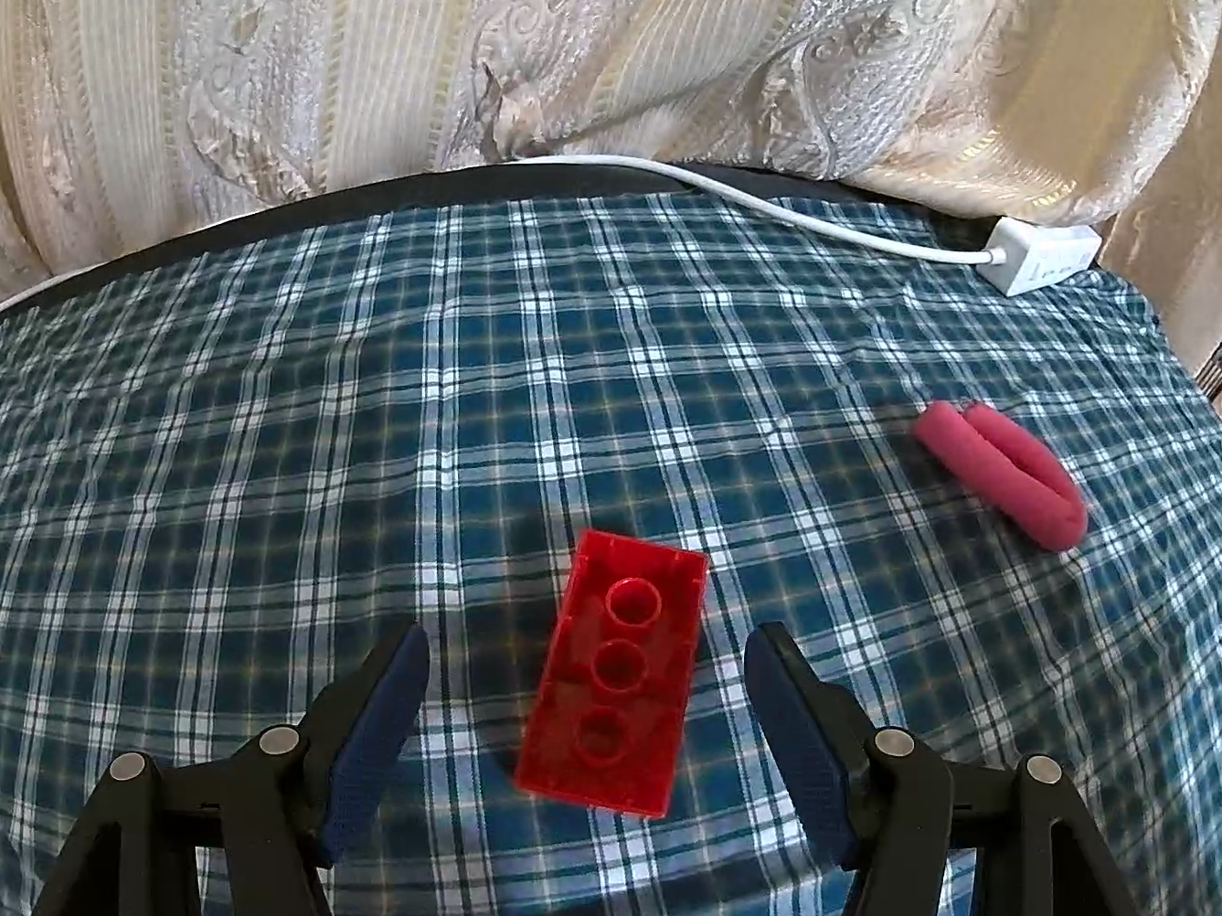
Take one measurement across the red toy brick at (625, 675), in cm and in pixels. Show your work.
Physical size ≈ 3.3 cm
Opposite edges: (544, 658), (690, 689)
Apparent size = √((690 − 544)² + (689 − 658)²) = 149 px
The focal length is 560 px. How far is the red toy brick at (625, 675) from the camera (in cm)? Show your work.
Distance = focal length × physical size / apparent size = 560 × 3.3 / 149 = 12.4 cm
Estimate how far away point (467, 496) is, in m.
0.167
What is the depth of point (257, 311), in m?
0.221
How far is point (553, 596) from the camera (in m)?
0.150
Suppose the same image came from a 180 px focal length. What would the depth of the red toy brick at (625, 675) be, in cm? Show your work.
Distance = focal length × physical size / apparent size = 180 × 3.3 / 149 = 4.0 cm
